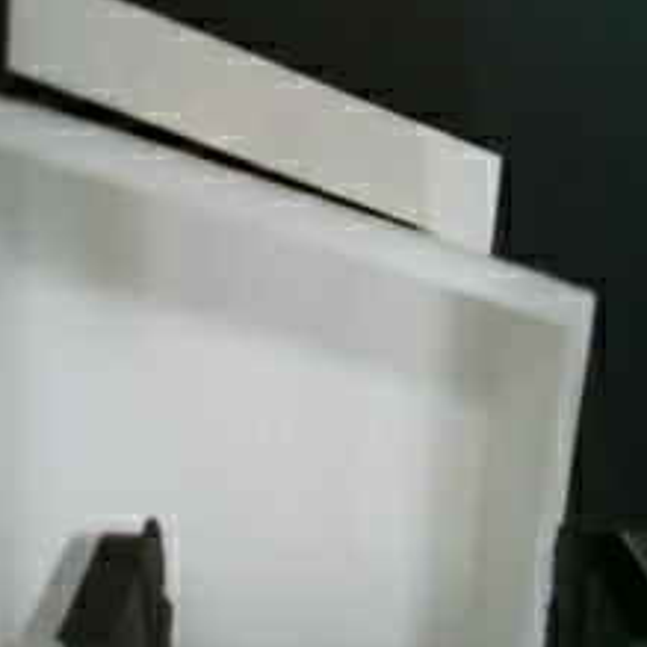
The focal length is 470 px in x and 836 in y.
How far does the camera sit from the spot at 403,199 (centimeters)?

17.2 cm.

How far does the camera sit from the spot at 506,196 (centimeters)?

20.2 cm.

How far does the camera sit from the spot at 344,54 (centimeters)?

19.3 cm.

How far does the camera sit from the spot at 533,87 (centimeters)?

20.0 cm.

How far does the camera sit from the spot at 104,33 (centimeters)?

15.7 cm.

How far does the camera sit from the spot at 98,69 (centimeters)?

15.8 cm.

